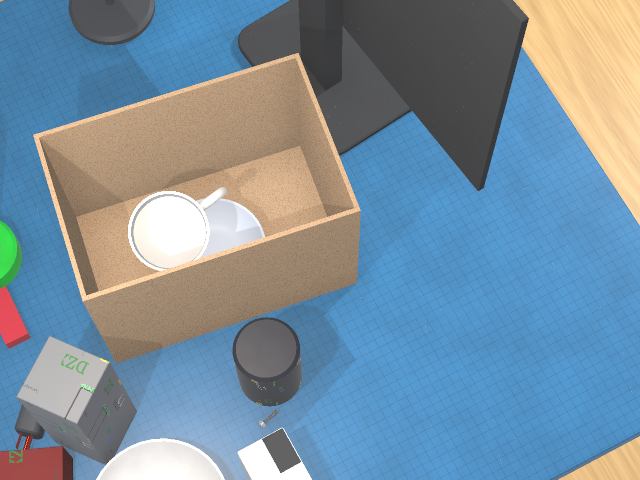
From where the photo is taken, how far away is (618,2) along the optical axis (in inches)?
94.97

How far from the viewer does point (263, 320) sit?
1.412 metres

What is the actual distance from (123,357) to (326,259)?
0.886 feet

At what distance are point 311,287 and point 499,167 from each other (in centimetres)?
29.2

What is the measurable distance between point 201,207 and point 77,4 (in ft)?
1.298

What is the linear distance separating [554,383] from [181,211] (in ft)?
1.576

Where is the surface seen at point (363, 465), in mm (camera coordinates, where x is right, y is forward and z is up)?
(49, 1461, -256)

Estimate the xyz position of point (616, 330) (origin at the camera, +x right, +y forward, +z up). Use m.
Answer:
(0.350, 1.519, -0.107)

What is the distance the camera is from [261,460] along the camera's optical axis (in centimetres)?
139.8

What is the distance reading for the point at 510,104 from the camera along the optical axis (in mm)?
1633

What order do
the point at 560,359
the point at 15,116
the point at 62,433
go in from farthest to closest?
1. the point at 15,116
2. the point at 560,359
3. the point at 62,433

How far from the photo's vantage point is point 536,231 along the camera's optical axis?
5.142 ft

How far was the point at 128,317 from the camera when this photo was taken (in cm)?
138.9

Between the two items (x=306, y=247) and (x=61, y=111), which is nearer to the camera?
(x=306, y=247)

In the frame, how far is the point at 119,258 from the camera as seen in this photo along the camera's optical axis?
1.555 meters

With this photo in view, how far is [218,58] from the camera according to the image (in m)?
1.661

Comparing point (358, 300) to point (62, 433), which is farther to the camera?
point (358, 300)
